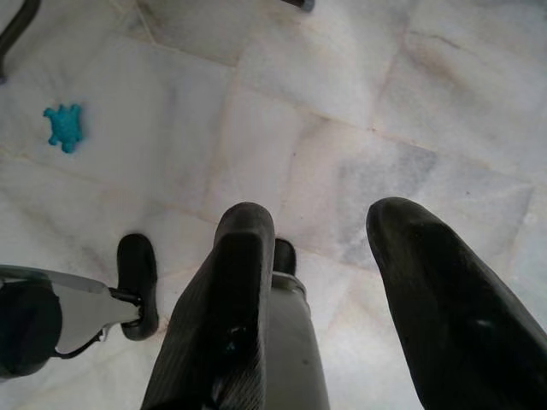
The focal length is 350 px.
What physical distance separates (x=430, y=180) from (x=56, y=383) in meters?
0.79

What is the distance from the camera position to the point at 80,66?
65.2cm

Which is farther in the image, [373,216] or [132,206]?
[132,206]

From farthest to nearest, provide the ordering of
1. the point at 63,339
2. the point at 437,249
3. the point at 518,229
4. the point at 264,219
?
1. the point at 518,229
2. the point at 63,339
3. the point at 264,219
4. the point at 437,249

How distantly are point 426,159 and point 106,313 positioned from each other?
0.57 m

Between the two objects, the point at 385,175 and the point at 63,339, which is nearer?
the point at 63,339

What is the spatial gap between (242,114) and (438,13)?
1.314ft

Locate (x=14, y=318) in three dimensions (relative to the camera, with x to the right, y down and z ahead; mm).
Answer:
(-229, 101, 305)

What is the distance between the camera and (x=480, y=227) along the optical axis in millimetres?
621

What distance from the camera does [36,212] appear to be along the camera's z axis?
0.66 meters

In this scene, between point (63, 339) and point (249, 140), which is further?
point (249, 140)

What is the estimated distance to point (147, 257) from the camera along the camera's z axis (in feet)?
2.08

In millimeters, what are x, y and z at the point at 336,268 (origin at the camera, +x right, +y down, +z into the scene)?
(113, 119, 629)

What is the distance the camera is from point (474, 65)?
0.62m

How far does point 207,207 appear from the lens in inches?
25.21

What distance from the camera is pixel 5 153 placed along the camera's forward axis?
2.167ft

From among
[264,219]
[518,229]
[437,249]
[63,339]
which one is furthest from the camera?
[518,229]

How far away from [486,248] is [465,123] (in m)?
0.23

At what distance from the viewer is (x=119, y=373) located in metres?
0.65

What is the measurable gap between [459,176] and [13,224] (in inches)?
32.98

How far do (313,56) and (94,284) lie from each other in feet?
1.70

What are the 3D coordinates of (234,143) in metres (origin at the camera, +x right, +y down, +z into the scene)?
(-0.073, -0.110, 0.638)

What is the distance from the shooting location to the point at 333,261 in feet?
2.06
